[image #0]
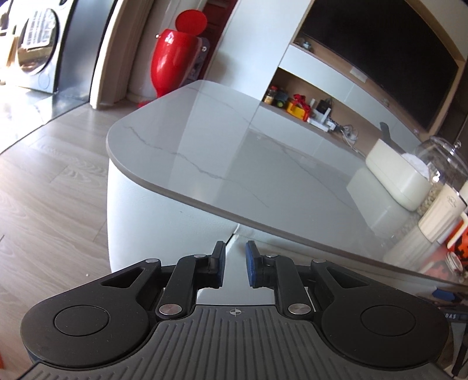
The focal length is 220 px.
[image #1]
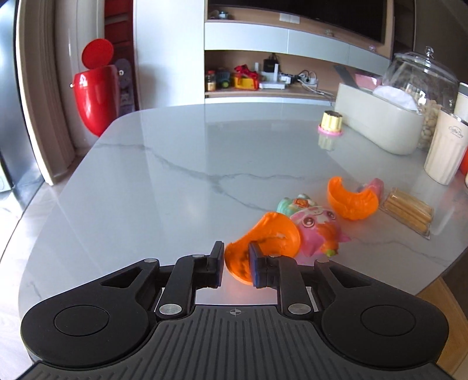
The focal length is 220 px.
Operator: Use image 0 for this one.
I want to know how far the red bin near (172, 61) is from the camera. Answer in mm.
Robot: 993 millimeters
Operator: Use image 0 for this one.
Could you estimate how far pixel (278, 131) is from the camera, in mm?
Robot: 423 millimeters
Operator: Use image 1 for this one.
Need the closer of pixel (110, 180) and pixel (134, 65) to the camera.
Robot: pixel (110, 180)
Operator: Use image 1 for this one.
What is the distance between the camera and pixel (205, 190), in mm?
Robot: 247 millimeters
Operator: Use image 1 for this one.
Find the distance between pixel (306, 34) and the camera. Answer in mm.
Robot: 1184 millimeters
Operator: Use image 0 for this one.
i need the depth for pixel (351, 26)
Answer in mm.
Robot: 1117 millimeters
